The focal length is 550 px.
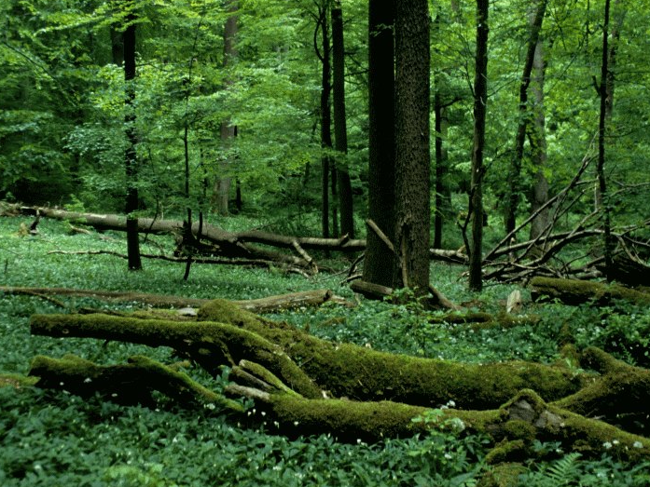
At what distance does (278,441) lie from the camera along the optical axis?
186 inches

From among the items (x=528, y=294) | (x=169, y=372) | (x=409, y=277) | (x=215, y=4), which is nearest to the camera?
(x=169, y=372)

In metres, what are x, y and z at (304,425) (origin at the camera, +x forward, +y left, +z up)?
(4.97, 0.18, -1.63)

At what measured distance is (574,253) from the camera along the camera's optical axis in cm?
1880

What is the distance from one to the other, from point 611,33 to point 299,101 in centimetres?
1140

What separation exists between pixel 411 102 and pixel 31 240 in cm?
1494

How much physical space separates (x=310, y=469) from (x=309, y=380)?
1.36 metres

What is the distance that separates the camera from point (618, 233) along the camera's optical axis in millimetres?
11700

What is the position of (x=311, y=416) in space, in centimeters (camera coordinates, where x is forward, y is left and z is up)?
(497, 12, -156)

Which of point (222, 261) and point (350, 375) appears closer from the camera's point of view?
point (350, 375)

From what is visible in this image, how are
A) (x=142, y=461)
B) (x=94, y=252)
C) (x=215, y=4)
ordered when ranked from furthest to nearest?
(x=94, y=252) > (x=215, y=4) > (x=142, y=461)

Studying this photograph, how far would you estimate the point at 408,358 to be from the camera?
228 inches

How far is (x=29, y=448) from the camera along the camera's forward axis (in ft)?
13.0

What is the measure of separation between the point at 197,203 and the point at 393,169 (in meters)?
4.77

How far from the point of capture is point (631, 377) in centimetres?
487

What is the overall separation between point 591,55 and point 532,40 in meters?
2.01

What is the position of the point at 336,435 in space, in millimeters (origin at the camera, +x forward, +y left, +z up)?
(4930, -101, -1711)

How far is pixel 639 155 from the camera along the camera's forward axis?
1481 centimetres

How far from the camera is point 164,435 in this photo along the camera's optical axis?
4765 mm

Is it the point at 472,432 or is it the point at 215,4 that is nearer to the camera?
the point at 472,432

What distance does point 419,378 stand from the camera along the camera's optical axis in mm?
5561

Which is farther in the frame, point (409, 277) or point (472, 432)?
point (409, 277)

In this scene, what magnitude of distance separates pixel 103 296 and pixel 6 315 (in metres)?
1.79
